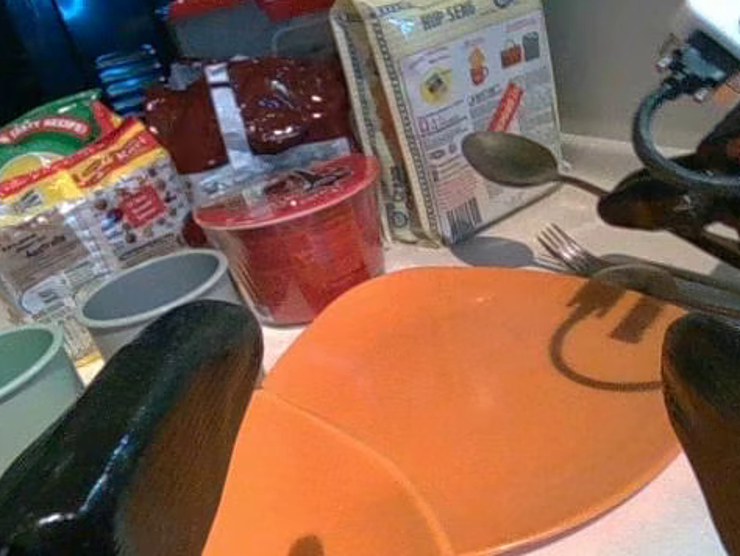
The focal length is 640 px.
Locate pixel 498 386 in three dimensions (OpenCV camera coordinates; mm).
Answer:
(64, 54, 310)

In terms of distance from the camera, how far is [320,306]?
0.423 meters

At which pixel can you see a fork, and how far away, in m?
(589, 258), 0.398 m

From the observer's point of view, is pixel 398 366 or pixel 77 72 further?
pixel 77 72

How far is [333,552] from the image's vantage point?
207 mm

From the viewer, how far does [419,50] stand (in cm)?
41.9

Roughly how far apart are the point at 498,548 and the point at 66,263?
0.347 metres

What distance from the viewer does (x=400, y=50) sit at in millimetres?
418

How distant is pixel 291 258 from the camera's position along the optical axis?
1.324 feet

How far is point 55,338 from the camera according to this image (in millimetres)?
316

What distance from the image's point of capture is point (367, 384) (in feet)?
1.095

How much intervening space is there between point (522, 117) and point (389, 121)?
10.2 cm

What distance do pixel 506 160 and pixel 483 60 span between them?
111 millimetres

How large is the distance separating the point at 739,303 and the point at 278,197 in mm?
280

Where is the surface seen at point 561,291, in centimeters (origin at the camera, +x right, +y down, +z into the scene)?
(11.1, 0.8, 36.2)

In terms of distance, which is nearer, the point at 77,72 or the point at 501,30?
the point at 501,30

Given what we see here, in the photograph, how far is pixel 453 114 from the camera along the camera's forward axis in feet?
1.452

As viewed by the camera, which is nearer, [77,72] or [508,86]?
[508,86]
